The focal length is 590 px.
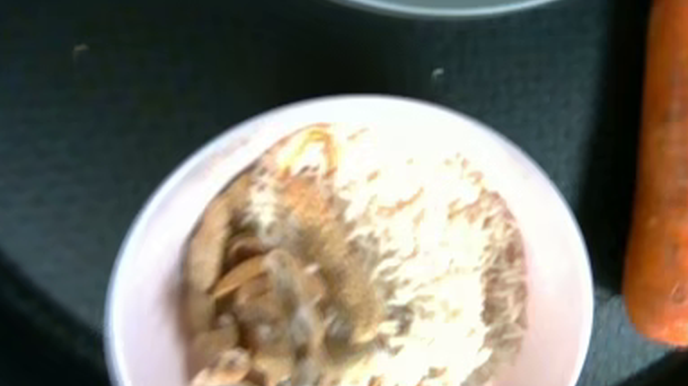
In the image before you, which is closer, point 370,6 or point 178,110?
point 370,6

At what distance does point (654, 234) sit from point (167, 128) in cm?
14.8

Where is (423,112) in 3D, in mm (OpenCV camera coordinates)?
(18, -19, 134)

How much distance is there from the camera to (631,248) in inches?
6.84

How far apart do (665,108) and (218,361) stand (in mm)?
147

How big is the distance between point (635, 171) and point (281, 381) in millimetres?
130

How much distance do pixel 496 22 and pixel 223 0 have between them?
0.258 ft

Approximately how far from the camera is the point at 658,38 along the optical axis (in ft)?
0.525

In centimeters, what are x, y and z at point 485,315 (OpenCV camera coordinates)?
(4.2, 3.6, 16.7)

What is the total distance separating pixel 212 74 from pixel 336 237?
6.0 cm

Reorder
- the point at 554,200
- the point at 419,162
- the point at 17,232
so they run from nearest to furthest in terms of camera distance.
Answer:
1. the point at 554,200
2. the point at 419,162
3. the point at 17,232

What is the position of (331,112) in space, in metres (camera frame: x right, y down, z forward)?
(-0.003, -0.020, 0.146)

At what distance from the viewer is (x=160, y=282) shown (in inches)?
6.32

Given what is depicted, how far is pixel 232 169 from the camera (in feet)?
0.543

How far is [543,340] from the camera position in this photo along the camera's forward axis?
16.2 centimetres

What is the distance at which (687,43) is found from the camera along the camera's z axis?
155mm

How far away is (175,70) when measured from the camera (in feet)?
0.577

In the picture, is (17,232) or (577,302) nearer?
(577,302)

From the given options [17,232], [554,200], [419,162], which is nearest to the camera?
[554,200]

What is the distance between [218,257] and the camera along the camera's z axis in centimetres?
16.8

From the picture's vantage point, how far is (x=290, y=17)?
17.2 centimetres

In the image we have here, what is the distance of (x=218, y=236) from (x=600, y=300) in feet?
0.430
